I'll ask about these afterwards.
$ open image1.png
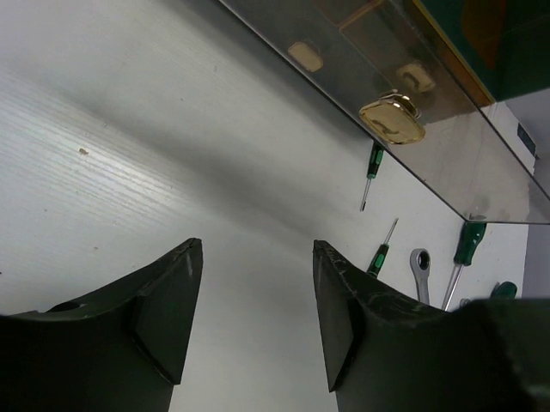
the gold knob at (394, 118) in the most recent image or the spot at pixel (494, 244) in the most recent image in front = gold knob at (394, 118) in the most recent image
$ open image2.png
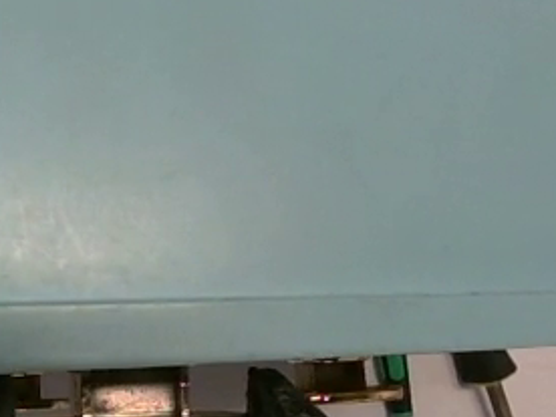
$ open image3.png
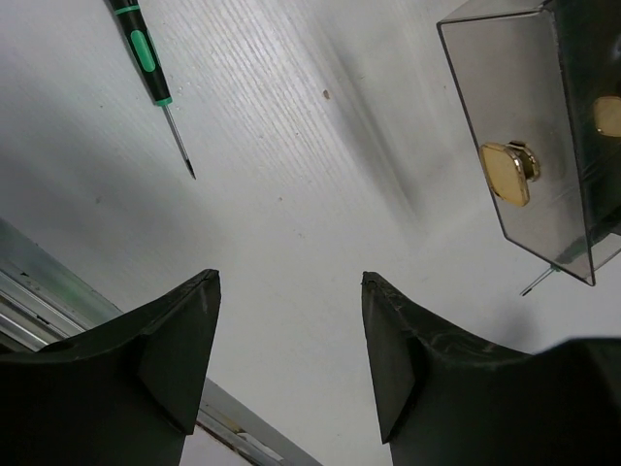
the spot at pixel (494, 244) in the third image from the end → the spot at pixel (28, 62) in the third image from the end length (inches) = 30
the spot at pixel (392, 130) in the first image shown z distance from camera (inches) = 8
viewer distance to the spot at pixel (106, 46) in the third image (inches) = 8
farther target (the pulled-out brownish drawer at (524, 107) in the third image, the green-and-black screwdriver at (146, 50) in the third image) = green-and-black screwdriver
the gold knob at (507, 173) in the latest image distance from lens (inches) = 8
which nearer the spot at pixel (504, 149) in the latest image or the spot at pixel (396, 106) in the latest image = spot at pixel (504, 149) in the latest image
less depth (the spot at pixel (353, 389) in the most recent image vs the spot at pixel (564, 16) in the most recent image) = spot at pixel (564, 16) in the most recent image
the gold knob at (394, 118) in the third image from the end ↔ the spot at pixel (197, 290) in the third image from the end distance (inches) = 5
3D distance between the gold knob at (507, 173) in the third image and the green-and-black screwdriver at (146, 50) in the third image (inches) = 8
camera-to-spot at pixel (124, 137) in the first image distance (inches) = 12
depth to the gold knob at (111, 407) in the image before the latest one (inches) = 5
